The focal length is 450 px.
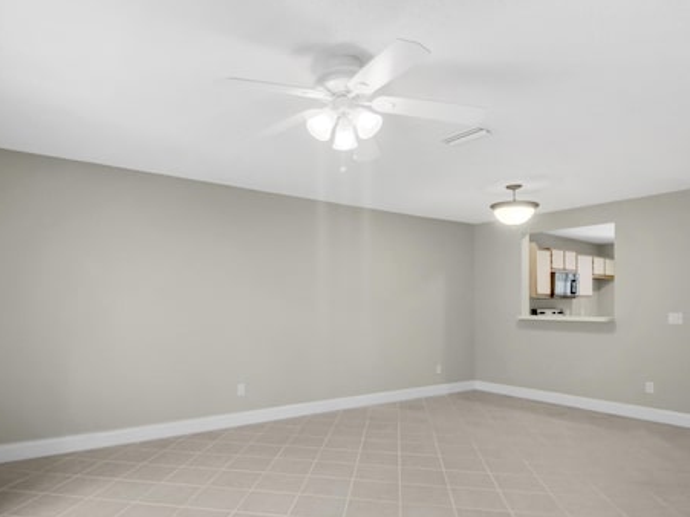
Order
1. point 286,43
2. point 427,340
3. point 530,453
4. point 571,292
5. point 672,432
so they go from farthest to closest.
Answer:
point 571,292
point 427,340
point 672,432
point 530,453
point 286,43

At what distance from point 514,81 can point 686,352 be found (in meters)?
3.90

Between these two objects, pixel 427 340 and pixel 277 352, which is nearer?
pixel 277 352

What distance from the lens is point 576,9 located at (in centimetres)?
196

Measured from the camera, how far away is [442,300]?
634 cm

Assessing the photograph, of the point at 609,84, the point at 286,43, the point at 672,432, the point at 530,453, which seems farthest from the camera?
the point at 672,432

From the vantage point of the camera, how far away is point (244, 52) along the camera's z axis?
7.22 ft

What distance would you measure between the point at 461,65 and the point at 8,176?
3376 millimetres

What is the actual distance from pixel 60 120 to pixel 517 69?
110 inches

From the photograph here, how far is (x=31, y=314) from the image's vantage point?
3.38m

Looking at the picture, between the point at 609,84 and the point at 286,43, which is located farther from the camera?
the point at 609,84

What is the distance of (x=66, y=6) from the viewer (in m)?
1.84

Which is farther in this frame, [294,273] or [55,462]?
[294,273]

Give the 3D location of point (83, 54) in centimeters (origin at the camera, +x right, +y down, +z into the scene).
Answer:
(-128, -98, 218)

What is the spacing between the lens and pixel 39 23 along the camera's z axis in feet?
6.37

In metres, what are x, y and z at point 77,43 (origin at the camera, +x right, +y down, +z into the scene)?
(-1.25, -0.99, 2.09)

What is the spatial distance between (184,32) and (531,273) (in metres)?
5.80

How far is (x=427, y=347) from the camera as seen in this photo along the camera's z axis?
239 inches

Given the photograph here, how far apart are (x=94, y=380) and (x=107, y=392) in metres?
0.16

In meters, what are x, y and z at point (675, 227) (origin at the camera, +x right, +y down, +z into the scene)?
(3.39, -0.29, 4.97)

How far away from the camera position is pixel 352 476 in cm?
315

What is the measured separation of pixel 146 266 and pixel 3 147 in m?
1.39

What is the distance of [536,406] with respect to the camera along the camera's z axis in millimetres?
5554
